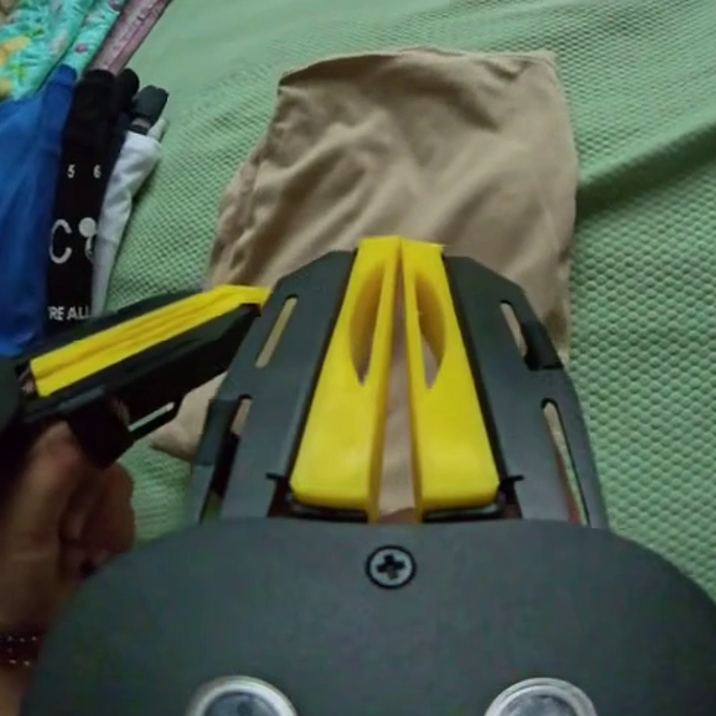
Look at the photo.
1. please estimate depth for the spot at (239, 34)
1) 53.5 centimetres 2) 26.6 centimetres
1
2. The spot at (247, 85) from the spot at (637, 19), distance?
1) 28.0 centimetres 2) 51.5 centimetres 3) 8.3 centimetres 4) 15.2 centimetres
2
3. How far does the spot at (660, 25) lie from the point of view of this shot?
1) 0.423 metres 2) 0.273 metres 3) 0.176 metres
2
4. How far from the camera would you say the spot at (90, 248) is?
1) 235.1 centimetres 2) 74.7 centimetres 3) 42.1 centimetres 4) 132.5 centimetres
3
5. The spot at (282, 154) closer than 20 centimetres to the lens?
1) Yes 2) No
2
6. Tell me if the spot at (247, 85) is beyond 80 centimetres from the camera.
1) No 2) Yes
1
